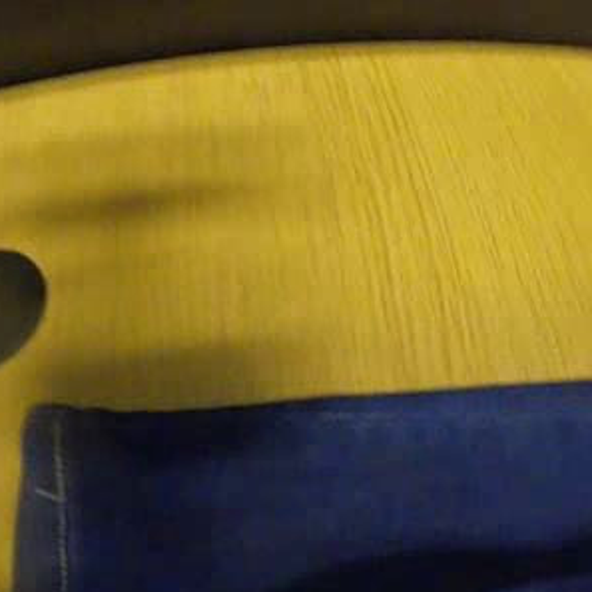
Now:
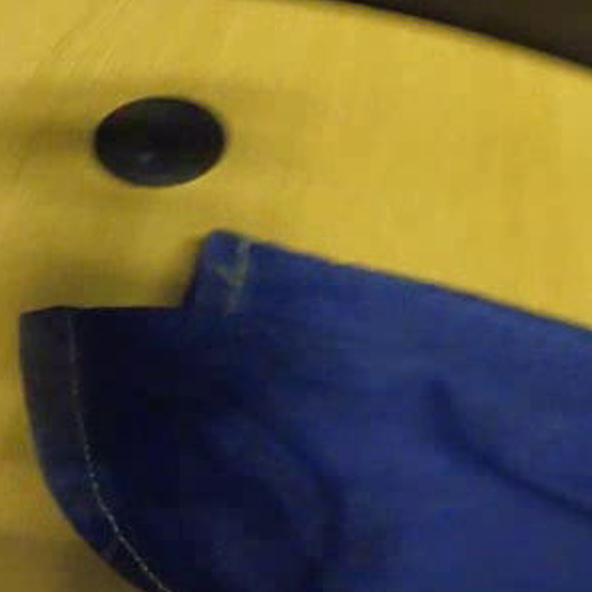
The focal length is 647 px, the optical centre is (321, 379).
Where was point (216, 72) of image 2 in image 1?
[22, 199]
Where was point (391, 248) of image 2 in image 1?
[253, 341]
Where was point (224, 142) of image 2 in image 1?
[44, 287]
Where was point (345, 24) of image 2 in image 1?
[142, 89]
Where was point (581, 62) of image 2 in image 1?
[412, 38]
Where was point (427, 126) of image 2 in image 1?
[257, 180]
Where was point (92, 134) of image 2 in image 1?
out of view
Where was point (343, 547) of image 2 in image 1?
out of view
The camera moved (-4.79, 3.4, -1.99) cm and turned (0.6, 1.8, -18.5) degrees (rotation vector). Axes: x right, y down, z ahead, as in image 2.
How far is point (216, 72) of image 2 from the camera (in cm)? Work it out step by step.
Same point in image 1: (22, 199)
Lens distortion: too large to triangulate
Estimated depth ≈ 24.3 cm
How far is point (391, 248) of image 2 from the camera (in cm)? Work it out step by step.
Same point in image 1: (253, 341)
Lens distortion: too large to triangulate
Estimated depth ≈ 22.4 cm
